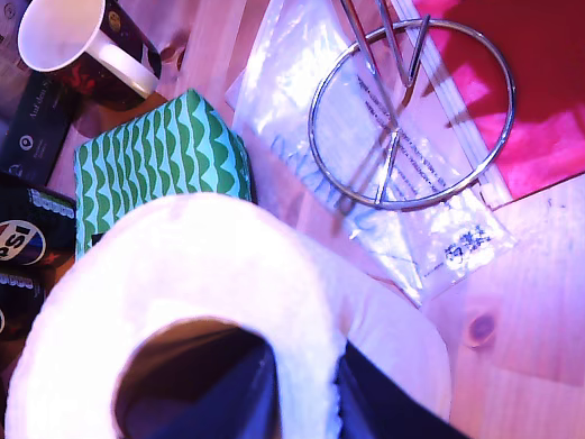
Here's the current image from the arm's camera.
Seen from the camera, which is farther off, point x=336, y=107 or point x=55, y=95? Tell me briefly.
Answer:
Point x=55, y=95.
Identify whichever of point x=110, y=364 and point x=471, y=330 lies farther from the camera. Tell me briefly.
Answer:
Point x=471, y=330 is deeper.
Under 100 mm from the camera, point x=486, y=226? Answer yes or no.
Answer:
no
Give me the range from the camera to point x=485, y=56. Tell me briefly.
Answer:
Somewhere near 340 mm.
From point x=55, y=95, how far is point x=87, y=433? Tell me briefly.
Answer:
They're about 394 mm apart.
